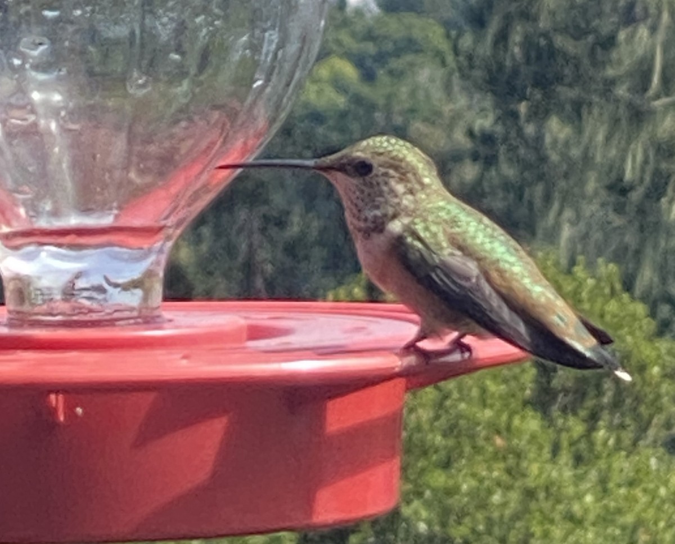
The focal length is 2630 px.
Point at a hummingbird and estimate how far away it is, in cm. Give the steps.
Location: (449, 256)
Endpoints: (240, 162), (628, 378)
Size in pixels = √((628 - 240)² + (378 - 162)²) = 444 px
Physical size ≈ 7.7 cm
Distance = focal length × physical size / size in pixels = 2630 × 7.7 / 444 = 45.6 cm
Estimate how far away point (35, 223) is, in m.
0.455
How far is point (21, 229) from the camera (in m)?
0.456
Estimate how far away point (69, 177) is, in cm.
46.1
